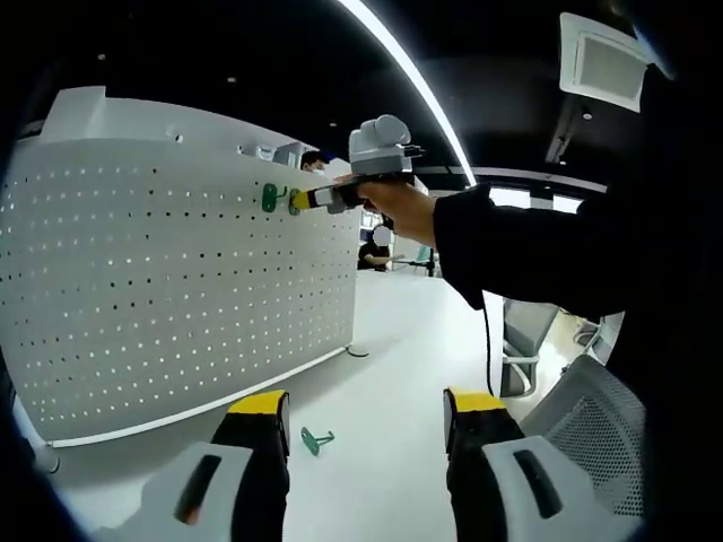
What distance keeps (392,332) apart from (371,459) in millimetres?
464

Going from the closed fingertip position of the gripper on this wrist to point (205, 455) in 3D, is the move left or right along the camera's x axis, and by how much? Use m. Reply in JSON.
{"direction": "left", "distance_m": 0.047}

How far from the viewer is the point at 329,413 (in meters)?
0.322

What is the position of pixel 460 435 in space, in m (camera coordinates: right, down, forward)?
(0.035, 0.056, 0.068)

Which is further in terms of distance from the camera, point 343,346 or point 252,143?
point 252,143

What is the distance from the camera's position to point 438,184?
5411mm

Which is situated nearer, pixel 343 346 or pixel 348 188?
pixel 348 188

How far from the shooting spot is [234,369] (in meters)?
0.312

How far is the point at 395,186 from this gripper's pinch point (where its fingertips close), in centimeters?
21.6

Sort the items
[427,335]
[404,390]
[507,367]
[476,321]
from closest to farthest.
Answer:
[404,390]
[427,335]
[476,321]
[507,367]

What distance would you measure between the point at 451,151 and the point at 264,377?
182.40 inches

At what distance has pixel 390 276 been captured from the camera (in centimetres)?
184.9

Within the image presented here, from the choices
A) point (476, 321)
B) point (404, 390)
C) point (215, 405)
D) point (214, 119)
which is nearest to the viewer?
point (215, 405)

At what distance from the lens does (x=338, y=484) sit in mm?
191

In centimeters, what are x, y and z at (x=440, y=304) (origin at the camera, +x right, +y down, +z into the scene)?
(35.3, 11.2, 107.3)

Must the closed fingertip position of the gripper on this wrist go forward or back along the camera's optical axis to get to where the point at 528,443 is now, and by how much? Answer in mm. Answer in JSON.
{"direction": "back", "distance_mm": 75}

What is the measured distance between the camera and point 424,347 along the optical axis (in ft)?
1.941

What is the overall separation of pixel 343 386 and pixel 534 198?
6070 mm

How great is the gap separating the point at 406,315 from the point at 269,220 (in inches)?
25.40

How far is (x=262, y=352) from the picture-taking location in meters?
0.358

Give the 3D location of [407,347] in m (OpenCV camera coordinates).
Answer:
(0.110, 0.171, 0.590)

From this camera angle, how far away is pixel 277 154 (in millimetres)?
2614

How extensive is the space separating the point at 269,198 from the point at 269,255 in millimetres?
88

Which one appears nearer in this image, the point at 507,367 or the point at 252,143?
the point at 507,367

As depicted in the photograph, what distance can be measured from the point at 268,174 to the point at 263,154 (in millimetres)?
2604

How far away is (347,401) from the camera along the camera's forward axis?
35.9 cm

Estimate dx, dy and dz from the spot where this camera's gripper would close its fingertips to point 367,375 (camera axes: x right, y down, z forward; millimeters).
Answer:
(10, 138, 324)
